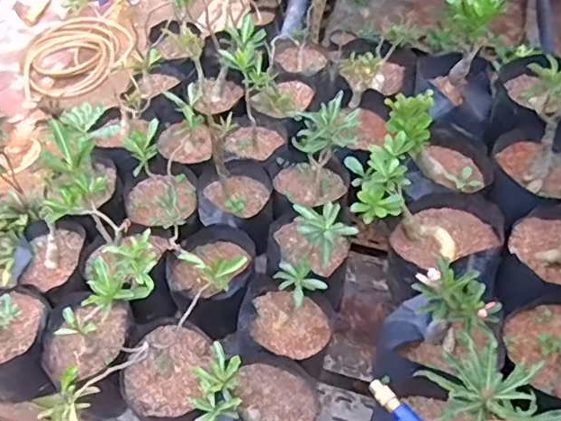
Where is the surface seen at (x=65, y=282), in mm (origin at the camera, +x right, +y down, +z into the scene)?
(-387, 129, 985)

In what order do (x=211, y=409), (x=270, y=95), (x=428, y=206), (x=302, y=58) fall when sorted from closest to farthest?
(x=211, y=409) → (x=428, y=206) → (x=270, y=95) → (x=302, y=58)

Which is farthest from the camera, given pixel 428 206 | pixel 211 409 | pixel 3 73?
pixel 3 73

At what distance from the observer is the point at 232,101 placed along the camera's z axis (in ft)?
4.327

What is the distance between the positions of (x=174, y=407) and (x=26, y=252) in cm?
42.0

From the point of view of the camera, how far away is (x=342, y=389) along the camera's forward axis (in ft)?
3.330

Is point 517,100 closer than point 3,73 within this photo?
Yes

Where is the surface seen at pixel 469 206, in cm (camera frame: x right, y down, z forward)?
(34.9, -0.8, 107.3)

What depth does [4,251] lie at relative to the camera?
1064mm

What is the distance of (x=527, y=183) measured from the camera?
1.128 metres

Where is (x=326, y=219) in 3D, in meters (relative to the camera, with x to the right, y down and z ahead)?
(0.068, 0.014, 0.848)

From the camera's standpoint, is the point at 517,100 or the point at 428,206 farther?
the point at 517,100

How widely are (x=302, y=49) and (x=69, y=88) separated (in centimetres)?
142.3

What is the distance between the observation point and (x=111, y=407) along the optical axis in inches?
38.37

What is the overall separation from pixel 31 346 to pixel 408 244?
67.2 centimetres

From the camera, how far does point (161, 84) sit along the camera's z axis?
133.0 centimetres

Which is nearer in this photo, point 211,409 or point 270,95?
point 211,409

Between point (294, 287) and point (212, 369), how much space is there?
201 mm

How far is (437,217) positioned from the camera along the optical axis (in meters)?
1.080

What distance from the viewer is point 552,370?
85.5 centimetres

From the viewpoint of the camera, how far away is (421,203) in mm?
1094

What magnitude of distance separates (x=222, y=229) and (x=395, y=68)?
0.584 m

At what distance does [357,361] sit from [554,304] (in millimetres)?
341
